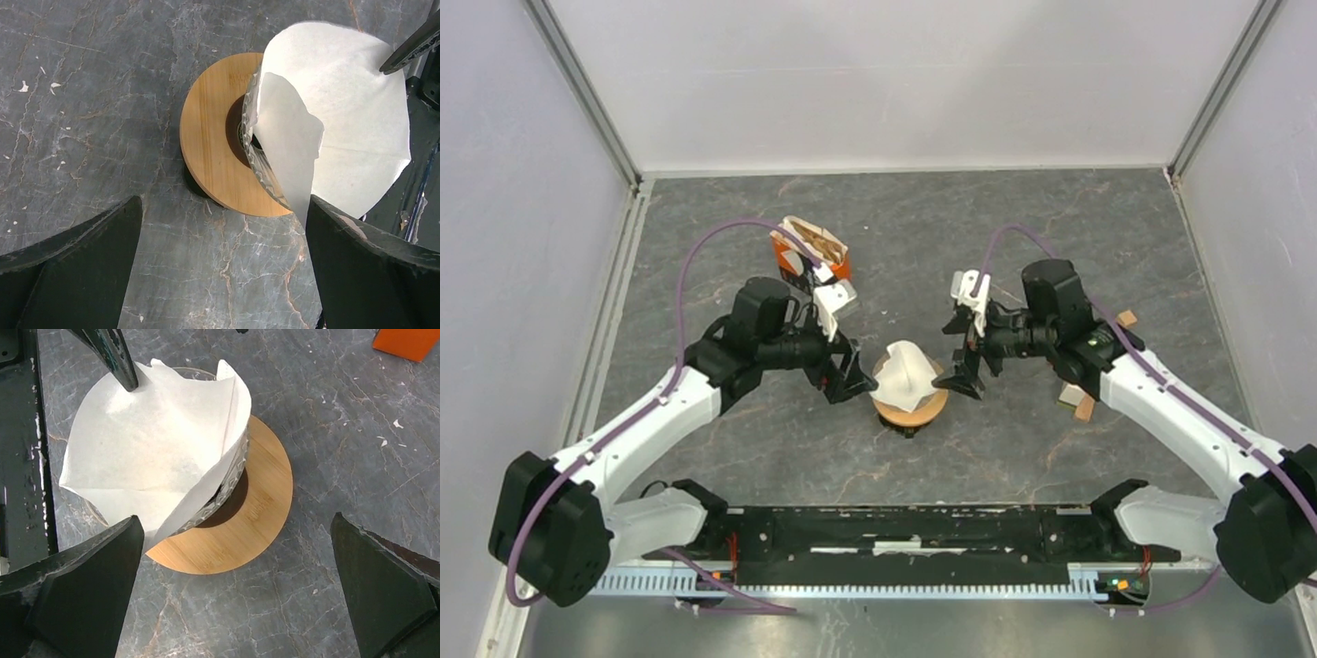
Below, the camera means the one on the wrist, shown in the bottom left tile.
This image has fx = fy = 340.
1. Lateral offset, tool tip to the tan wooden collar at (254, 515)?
right by 0.011 m
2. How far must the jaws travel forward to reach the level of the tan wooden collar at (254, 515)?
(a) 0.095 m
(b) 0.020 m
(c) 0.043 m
c
